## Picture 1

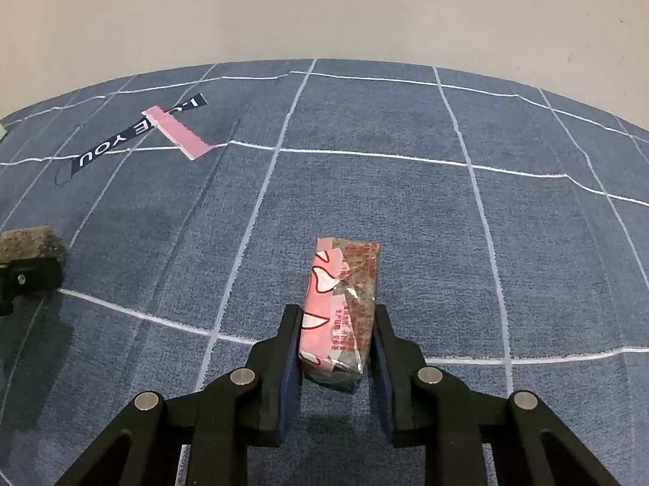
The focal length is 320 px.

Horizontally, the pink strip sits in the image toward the left.
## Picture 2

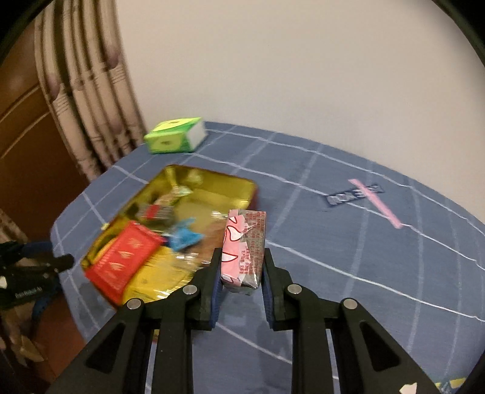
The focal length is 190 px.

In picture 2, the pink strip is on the right.
